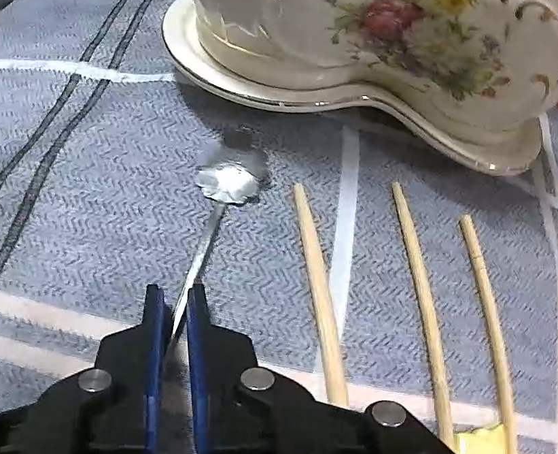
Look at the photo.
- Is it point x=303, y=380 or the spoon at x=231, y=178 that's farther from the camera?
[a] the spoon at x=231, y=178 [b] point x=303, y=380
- [a]
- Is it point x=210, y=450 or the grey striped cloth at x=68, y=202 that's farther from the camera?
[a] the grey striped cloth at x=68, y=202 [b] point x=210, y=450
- [a]
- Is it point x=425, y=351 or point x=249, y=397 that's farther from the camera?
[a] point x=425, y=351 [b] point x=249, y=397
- [a]
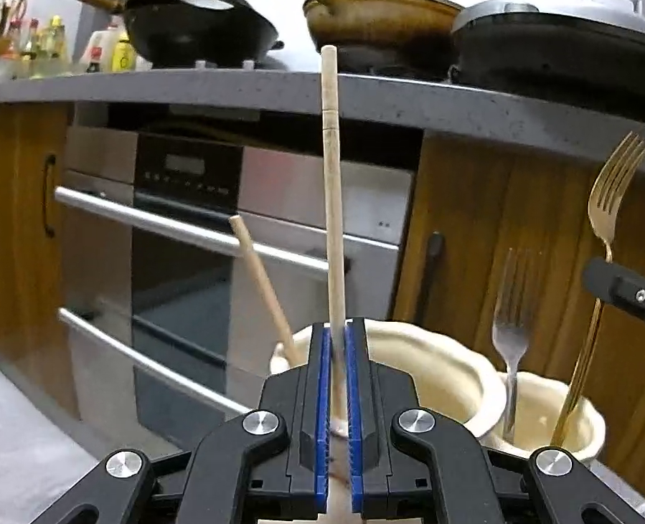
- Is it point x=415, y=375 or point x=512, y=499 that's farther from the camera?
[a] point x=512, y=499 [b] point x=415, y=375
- [b]
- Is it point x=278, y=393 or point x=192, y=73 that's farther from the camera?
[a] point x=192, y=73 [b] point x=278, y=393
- [a]
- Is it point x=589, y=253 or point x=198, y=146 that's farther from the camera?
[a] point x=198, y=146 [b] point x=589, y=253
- [a]
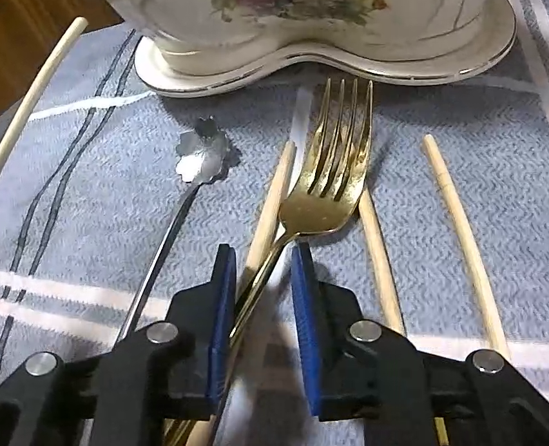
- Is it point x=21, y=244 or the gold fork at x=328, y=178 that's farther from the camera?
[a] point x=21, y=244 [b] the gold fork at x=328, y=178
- [a]
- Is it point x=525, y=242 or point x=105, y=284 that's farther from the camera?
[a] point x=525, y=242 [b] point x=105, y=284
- [b]
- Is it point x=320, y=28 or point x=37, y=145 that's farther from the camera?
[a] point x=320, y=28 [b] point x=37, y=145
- [b]
